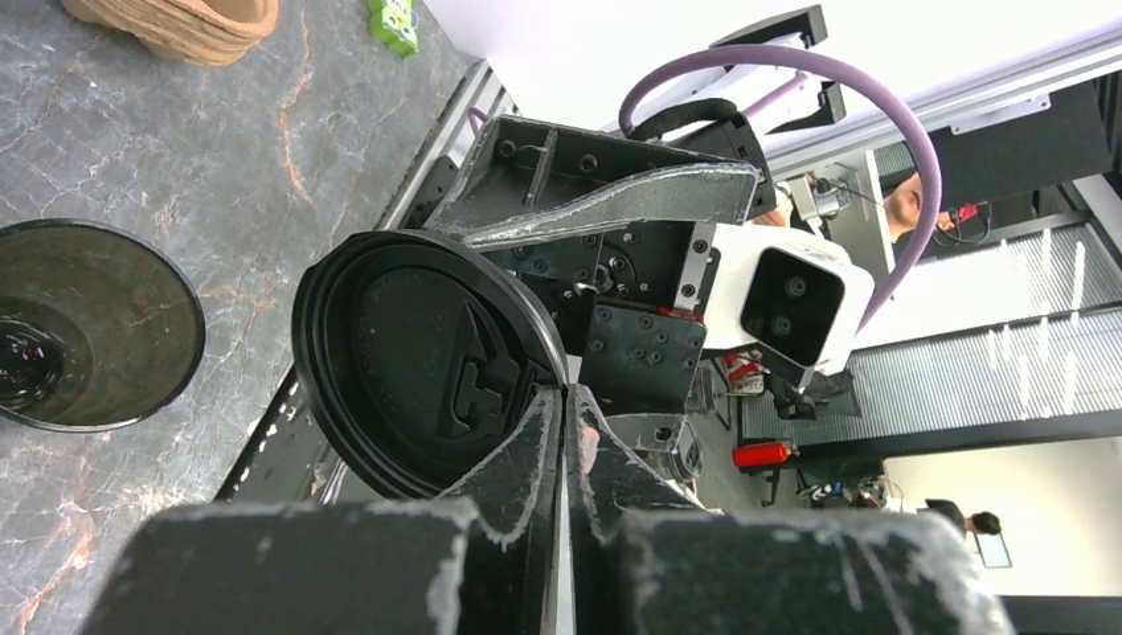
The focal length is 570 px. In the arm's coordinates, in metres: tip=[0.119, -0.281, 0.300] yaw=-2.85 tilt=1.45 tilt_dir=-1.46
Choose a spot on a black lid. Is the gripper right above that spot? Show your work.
Black lid: at (426, 343)
Going straight down, the gripper lands at: (467, 412)
Gap right in the picture ≈ -0.018 m
Gap up in the picture ≈ 0.015 m
Picture right, in the arm's axes = (cos(yaw), sin(yaw)) = (cos(-2.85), sin(-2.85)) = (-0.958, -0.287)
Picture up, in the arm's axes = (-sin(yaw), cos(yaw)) = (0.287, -0.958)
Move = gap right * picture right + gap up * picture up = -0.018 * (-0.958, -0.287) + 0.015 * (0.287, -0.958) = (0.022, -0.009) m
Goal = tip + move = (0.119, -0.281) + (0.022, -0.009) = (0.141, -0.290) m
Distance to move = sqrt(0.022^2 + (-0.009)^2) = 0.024 m
Lined up (within 0.02 m)? 0.024 >= 0.02, so no
